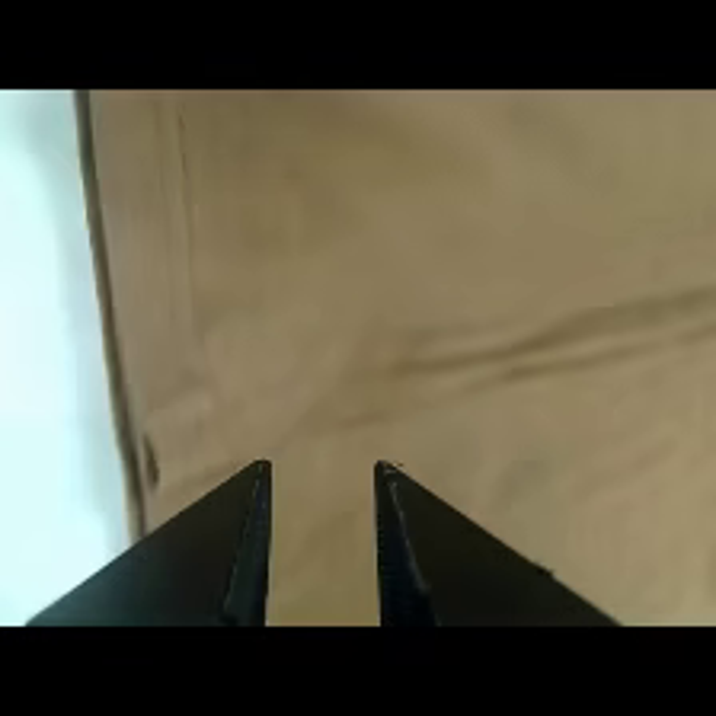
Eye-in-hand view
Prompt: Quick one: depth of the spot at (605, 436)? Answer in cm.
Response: ~33.0 cm

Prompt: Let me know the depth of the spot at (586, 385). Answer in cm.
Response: ~31.2 cm

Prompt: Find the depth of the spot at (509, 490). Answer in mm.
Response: ~314 mm

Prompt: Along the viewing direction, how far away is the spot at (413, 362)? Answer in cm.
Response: ~26.6 cm

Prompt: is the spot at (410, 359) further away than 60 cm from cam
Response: nope

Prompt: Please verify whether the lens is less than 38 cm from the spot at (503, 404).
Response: yep

